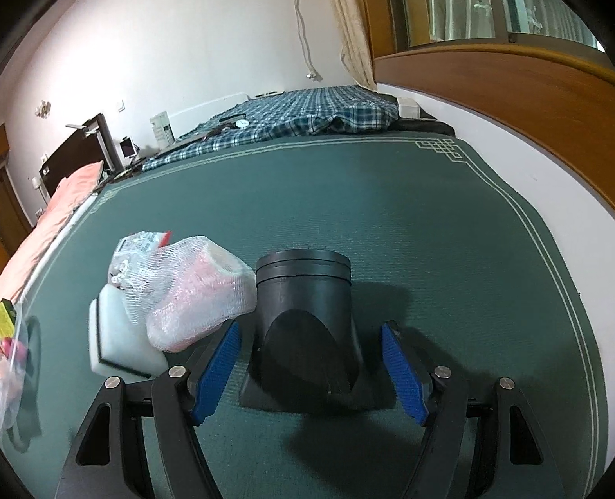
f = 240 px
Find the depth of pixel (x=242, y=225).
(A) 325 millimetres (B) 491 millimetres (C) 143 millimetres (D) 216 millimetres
D
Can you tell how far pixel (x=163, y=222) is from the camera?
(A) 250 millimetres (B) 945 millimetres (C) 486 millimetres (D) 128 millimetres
A
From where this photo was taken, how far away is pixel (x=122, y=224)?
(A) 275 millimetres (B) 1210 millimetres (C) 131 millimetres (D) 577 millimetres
A
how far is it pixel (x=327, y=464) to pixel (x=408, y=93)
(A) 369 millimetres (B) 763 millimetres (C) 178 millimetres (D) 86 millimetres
B
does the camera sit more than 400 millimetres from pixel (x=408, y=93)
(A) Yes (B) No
A
